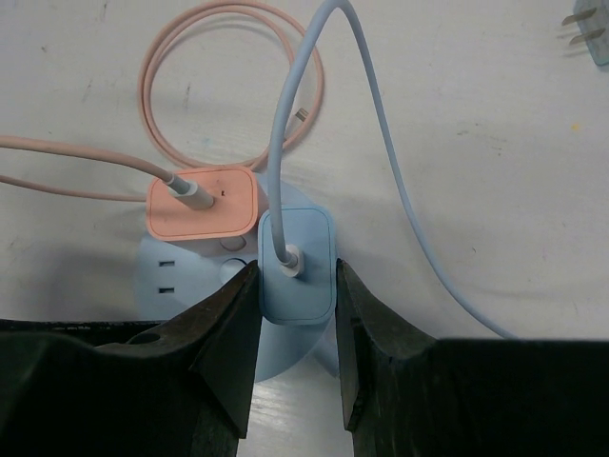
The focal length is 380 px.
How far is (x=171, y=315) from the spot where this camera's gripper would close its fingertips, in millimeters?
67

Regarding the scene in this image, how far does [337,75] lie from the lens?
0.217 m

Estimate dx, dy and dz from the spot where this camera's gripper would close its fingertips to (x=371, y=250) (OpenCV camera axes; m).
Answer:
(0.037, -0.006, 0.050)

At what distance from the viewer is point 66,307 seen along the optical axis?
0.674 ft

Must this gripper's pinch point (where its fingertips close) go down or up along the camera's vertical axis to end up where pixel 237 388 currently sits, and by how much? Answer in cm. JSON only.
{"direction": "down", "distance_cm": 2.7}

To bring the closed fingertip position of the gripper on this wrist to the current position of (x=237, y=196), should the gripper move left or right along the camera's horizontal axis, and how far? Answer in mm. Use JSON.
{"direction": "left", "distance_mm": 22}

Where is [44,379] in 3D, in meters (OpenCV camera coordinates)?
(-0.026, 0.015, 0.036)

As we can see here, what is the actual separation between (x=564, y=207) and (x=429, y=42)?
0.119 meters

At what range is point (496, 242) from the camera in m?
0.195

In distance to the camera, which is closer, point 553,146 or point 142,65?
point 553,146

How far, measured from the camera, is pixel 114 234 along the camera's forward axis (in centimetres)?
21.0

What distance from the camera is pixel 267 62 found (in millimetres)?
222

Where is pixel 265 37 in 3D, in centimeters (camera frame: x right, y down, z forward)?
(-2.9, -11.5, 22.5)

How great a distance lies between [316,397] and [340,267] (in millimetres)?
88

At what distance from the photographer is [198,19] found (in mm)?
231

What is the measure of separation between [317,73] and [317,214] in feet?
0.391

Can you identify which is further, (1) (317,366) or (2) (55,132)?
(2) (55,132)

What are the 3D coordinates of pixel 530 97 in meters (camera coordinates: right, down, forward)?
(0.122, -0.072, 0.207)

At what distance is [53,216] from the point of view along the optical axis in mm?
215

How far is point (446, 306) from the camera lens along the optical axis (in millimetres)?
192

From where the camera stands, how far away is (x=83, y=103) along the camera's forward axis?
226 millimetres

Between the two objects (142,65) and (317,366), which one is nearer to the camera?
(317,366)

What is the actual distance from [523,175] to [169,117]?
203mm

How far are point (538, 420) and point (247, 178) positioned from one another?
0.392ft

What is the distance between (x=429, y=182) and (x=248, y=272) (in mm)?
120
